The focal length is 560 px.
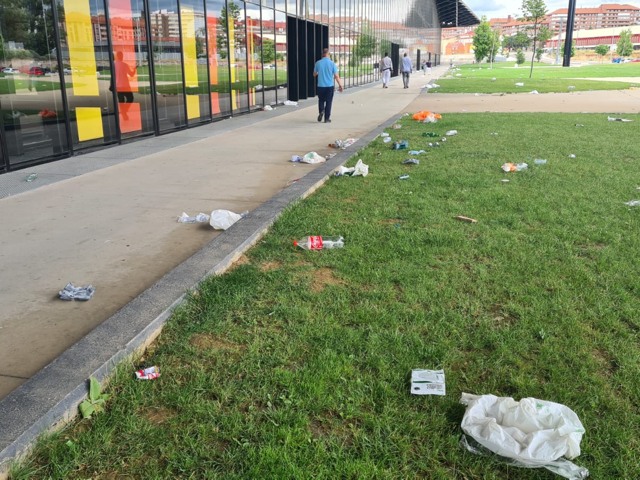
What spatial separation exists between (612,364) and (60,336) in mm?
3054

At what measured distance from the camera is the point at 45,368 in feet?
9.05

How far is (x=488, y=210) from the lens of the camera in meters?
5.74

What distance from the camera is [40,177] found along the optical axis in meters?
7.71

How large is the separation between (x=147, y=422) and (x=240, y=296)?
129cm

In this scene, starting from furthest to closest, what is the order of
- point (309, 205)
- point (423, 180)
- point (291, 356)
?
point (423, 180)
point (309, 205)
point (291, 356)

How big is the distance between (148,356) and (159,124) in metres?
10.1

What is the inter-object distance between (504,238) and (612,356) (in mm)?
1961

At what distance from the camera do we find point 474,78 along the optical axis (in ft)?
134

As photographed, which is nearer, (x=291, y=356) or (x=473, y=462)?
(x=473, y=462)

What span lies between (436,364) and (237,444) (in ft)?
3.75

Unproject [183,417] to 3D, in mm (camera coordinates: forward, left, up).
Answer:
(2519, 617, -802)

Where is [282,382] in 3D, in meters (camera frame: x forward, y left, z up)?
(2.77, 0.18, -0.70)

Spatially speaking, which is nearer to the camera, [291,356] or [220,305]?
[291,356]

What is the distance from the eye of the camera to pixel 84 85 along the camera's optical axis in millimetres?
9657

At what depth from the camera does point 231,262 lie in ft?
14.3

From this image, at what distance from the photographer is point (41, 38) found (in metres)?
8.64

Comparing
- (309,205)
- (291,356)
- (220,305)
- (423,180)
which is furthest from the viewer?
(423,180)

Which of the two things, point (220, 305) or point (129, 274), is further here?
point (129, 274)

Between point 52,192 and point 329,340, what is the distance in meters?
5.13

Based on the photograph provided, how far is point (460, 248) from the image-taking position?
4.64m

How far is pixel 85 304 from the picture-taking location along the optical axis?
3689mm

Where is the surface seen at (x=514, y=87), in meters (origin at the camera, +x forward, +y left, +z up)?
(27.96, -9.55, 7.47)
